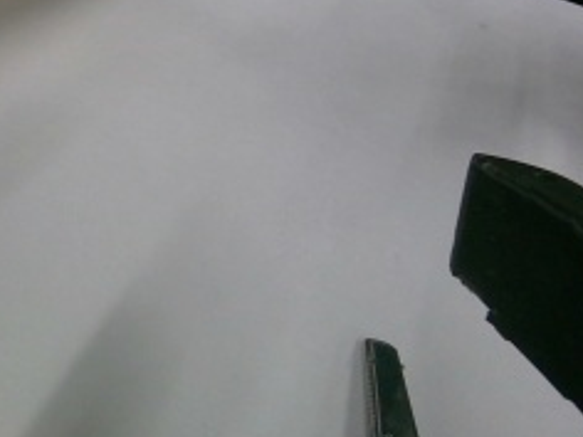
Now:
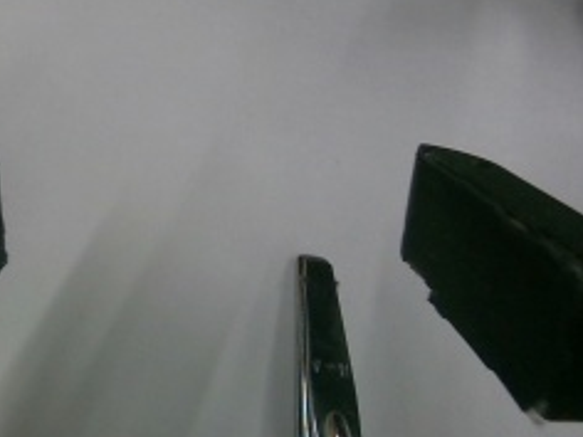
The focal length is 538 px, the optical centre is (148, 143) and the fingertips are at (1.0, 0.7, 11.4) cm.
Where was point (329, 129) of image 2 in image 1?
[388, 226]
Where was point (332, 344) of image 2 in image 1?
[402, 422]
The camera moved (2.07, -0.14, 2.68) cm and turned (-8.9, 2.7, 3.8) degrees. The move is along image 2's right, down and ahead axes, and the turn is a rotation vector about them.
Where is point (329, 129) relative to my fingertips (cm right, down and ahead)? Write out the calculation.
In image 1: (388, 226)
Lens distortion: small
Without the rotation = (388, 226) rotated by (8.9, -2.7, -3.8) degrees = (358, 126)
Parallax in x = 358 − 329 = 29 px
Pixels from centre = 358 − 148 = 210 px
Depth = (focal length × move right − pixels from centre × move ahead) ÷ parallax = (538 × 2.07 − 210 × 2.68) ÷ 29 = (1113.66 − 562.8) ÷ 29 = 550.86 ÷ 29 = 19.0 cm
Right of the camera = (x − centre x) × depth ÷ focal length = (329 − 148) × 19.0 ÷ 538 = 6.4 cm
Down from the camera = (y − centre y) × depth ÷ focal length = (129 − 143) × 19.0 ÷ 538 = -0.5 cm
From the fingertips = (right, down, depth) − fingertips = (6.4, -0.5, 19.0) − (1.0, 0.7, 11.4) = (5.4, -1.2, 7.6) cm
Would closing now pinch that exact spot? no
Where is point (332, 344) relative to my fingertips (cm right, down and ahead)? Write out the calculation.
In image 1: (402, 422)
Lens distortion: small
Without the rotation = (402, 422) rotated by (8.9, -2.7, -3.8) degrees = (371, 304)
Parallax in y = 304 − 344 = -40 px
Pixels from centre = 304 − 143 = 161 px
Depth = (focal length × move down − pixels from centre × move ahead) ÷ parallax = (538 × (-0.14) − 161 × 2.68) ÷ (-40) = (-75.32 − 431.48) ÷ (-40) = -506.8 ÷ (-40) = 12.7 cm
Right of the camera = (x − centre x) × depth ÷ focal length = (332 − 148) × 12.7 ÷ 538 = 4.3 cm
Down from the camera = (y − centre y) × depth ÷ focal length = (344 − 143) × 12.7 ÷ 538 = 4.7 cm
From the fingertips = (right, down, depth) − fingertips = (4.3, 4.7, 12.7) − (1.0, 0.7, 11.4) = (3.3, 4.0, 1.3) cm
Would closing now pinch that exact spot? no
